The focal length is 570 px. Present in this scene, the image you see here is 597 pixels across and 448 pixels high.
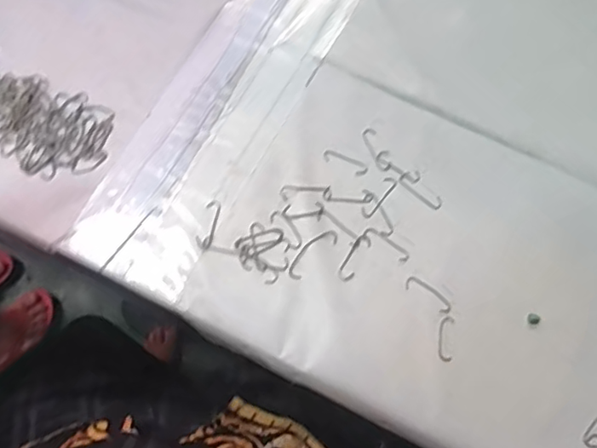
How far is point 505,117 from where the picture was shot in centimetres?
51.0

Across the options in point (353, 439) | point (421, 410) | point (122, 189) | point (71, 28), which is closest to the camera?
point (421, 410)

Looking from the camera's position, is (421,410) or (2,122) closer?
(421,410)

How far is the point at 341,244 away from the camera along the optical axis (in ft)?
1.538

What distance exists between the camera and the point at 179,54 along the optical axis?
1.718ft

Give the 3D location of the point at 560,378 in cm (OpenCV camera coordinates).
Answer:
(20.5, 12.1, 43.6)

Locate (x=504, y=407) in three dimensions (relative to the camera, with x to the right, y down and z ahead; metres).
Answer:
(0.158, 0.140, 0.429)

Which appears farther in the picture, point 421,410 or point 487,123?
point 487,123

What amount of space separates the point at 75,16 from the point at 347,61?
0.259 m

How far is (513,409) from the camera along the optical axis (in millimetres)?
428

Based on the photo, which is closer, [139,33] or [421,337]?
[421,337]

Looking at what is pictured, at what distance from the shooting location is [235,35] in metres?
0.530

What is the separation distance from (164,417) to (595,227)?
16.05 inches

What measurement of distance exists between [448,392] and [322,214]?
174 millimetres

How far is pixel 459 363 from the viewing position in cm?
44.0

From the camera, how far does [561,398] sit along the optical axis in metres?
0.432

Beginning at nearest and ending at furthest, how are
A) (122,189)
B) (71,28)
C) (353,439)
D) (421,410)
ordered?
(421,410) < (122,189) < (71,28) < (353,439)

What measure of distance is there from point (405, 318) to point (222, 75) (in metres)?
0.269

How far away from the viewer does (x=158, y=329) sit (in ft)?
4.020

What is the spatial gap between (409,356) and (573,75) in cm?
31.0

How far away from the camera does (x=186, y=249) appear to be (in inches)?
18.38

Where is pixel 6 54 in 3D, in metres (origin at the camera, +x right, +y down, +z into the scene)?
(-0.268, -0.156, 0.527)

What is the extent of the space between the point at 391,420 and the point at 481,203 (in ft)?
0.636
